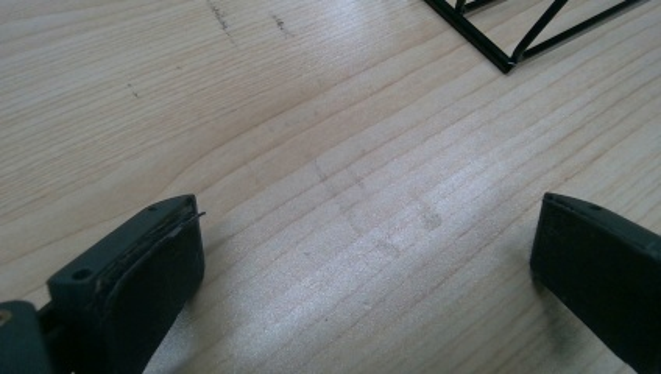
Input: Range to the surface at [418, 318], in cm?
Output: about 9.4 centimetres
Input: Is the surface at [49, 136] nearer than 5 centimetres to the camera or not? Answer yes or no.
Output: no
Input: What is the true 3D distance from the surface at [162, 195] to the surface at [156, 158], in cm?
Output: about 1.5 centimetres
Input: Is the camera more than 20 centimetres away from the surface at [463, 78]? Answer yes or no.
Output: no
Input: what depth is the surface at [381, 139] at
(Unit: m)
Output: about 0.119 metres
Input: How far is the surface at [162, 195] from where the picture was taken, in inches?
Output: about 4.4 inches
